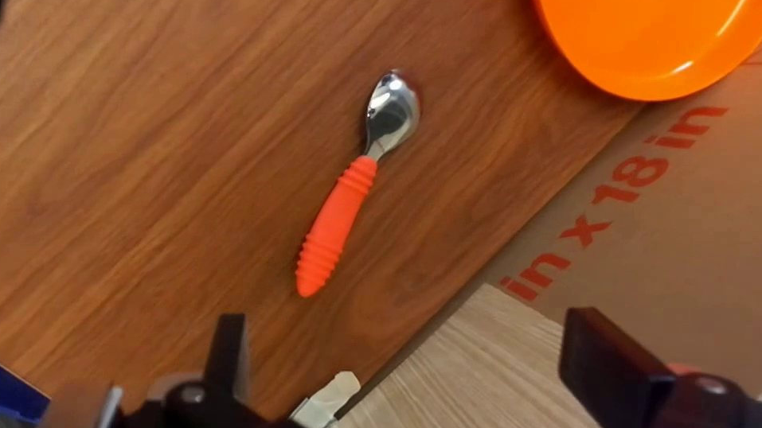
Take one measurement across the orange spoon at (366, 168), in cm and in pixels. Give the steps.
Actual span: about 12.6 cm
Edges: (308, 296), (406, 83)
Span in pixels = sqrt((406 - 308)^2 + (296 - 83)^2) = 234 px
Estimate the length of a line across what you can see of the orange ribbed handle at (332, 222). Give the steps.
Actual span: about 8.4 cm
Edges: (300, 295), (363, 156)
Span in pixels = sqrt((363 - 300)^2 + (295 - 156)^2) = 153 px
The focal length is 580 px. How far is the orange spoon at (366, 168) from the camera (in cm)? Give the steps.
Distance = focal length * actual span / span in pixels = 580 * 12.6 / 234 = 31.2 cm
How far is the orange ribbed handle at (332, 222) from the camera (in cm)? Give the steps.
Distance = focal length * actual span / span in pixels = 580 * 8.4 / 153 = 31.8 cm
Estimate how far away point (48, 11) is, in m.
0.265
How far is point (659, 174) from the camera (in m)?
0.320
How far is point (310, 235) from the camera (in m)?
0.326
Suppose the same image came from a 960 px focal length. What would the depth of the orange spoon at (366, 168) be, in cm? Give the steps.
Distance = focal length * actual span / span in pixels = 960 * 12.6 / 234 = 51.7 cm
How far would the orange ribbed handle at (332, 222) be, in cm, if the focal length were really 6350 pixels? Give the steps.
Distance = focal length * actual span / span in pixels = 6350 * 8.4 / 153 = 348.6 cm
